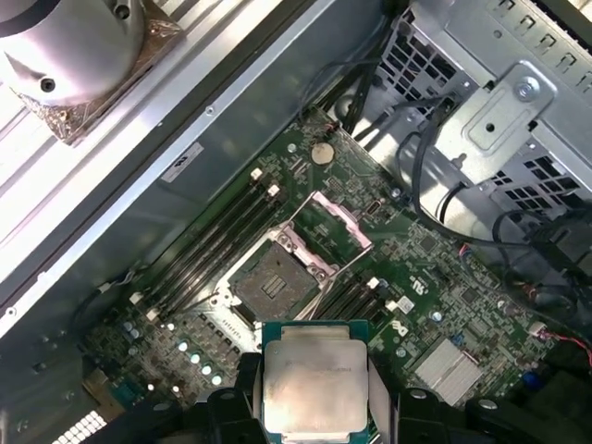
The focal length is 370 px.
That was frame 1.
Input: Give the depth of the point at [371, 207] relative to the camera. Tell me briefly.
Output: 315 millimetres or so.
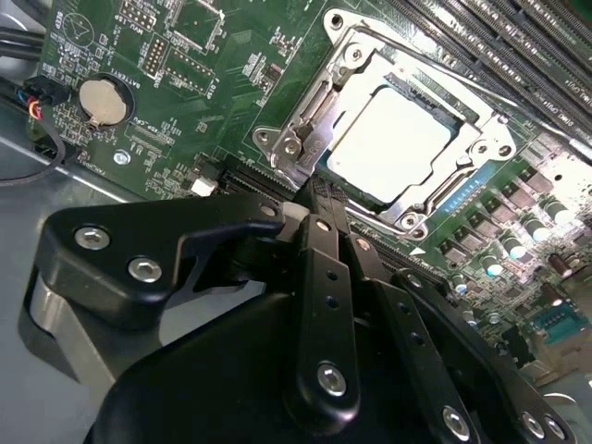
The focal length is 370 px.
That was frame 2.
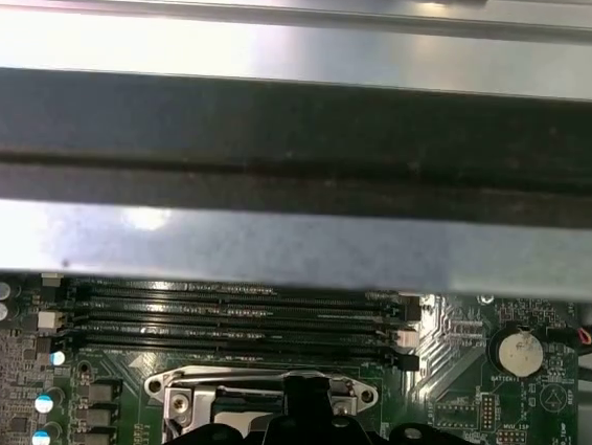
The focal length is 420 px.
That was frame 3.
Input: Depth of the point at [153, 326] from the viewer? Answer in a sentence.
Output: Its depth is about 179 millimetres.
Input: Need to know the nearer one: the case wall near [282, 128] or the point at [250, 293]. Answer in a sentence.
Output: The case wall near [282, 128] is closest.
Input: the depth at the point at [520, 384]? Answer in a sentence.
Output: It's roughly 187 millimetres from the lens.
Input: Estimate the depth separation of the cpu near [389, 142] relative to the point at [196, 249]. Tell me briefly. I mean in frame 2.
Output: Roughly 68 millimetres farther from the camera.
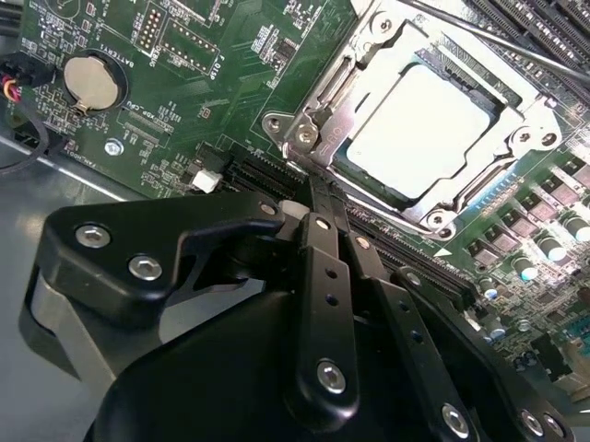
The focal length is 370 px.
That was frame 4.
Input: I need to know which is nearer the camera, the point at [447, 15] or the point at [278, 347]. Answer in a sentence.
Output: The point at [278, 347] is closer.
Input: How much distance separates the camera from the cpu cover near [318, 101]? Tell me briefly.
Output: 134 millimetres from the camera.
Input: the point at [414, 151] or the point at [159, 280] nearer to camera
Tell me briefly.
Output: Should be the point at [159, 280].
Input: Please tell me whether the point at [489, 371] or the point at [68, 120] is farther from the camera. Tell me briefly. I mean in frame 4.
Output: Looks like the point at [68, 120].
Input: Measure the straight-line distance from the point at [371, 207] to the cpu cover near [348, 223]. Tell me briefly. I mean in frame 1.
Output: Estimated: 25 millimetres.
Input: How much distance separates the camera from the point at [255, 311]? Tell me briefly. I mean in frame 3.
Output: Maybe 182 millimetres.
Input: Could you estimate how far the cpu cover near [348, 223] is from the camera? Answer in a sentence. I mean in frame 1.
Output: It's about 325 millimetres away.
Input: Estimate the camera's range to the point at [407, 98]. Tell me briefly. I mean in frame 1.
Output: About 332 millimetres.
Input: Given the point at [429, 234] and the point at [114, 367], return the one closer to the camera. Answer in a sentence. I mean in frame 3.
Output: The point at [429, 234] is in front.
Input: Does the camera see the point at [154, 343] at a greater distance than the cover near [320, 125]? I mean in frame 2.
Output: No.
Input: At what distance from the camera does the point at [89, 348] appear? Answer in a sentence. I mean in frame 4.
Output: I'd estimate 64 millimetres.
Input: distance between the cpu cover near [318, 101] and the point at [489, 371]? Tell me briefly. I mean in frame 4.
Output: Estimated: 100 millimetres.
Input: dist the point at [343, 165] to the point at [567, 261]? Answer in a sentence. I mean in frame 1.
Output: The distance is about 183 millimetres.
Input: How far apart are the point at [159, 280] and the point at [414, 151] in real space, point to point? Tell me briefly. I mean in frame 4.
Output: 109 millimetres
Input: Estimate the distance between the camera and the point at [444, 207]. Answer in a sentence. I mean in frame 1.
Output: The depth is 328 millimetres.
